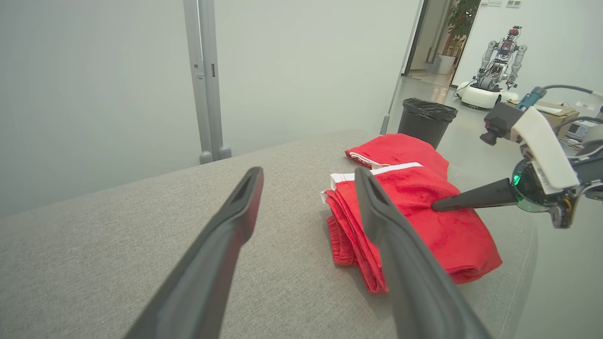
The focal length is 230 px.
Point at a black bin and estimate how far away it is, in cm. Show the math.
Position in the image: (426, 117)
Edge pixels: (402, 110), (446, 129)
Size in the image = √((446 − 402)² + (129 − 110)²) = 48 px
True size ≈ 24.7 cm
Depth = focal length × true size / size in the image = 230 × 24.7 / 48 = 118.4 cm
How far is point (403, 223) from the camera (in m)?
0.078
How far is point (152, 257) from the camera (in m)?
0.251
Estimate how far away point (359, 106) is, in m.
1.135
